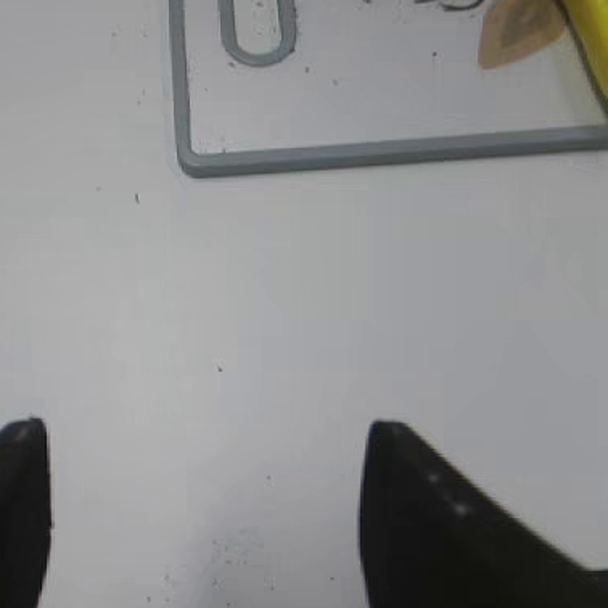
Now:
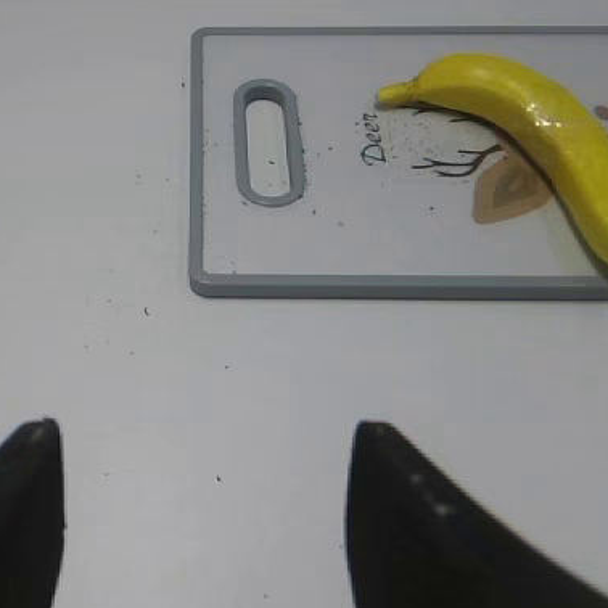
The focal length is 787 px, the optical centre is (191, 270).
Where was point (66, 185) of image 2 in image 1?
[37, 53]
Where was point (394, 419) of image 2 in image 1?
[391, 297]
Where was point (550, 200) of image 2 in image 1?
[564, 32]
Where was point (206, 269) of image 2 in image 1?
[194, 149]
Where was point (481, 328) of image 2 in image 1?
[482, 191]
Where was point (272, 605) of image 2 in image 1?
[277, 486]
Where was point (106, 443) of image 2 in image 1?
[111, 343]
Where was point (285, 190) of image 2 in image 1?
[275, 42]
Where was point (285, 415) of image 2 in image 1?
[283, 302]
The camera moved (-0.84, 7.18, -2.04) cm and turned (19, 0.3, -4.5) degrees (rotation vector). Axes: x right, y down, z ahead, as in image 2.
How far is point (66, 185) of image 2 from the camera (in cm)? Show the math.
Same point in image 1: (37, 53)
Lens distortion: small
Corrected for the turn = (37, 53) rotated by (-19, -0.3, 4.5) degrees = (45, 308)
Disparity in y = 308 − 185 = 123 px
Pixels from centre = 308 − 270 = 38 px
Depth = (focal length × move down − pixels from centre × move ahead) ÷ disparity = (787 × 7.18 − 38 × (-2.04)) ÷ 123 = (5650.66 − (-77.52)) ÷ 123 = 5728.18 ÷ 123 = 46.6 cm
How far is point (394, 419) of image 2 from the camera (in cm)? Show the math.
Same point in image 1: (391, 297)
Lens distortion: small
Corrected for the turn = (391, 297) rotated by (-19, -0.3, 4.5) degrees = (387, 588)
Disparity in y = 588 − 419 = 169 px
Pixels from centre = 588 − 270 = 318 px
Depth = (focal length × move down − pixels from centre × move ahead) ÷ disparity = (787 × 7.18 − 318 × (-2.04)) ÷ 169 = (5650.66 − (-648.72)) ÷ 169 = 6299.38 ÷ 169 = 37.3 cm
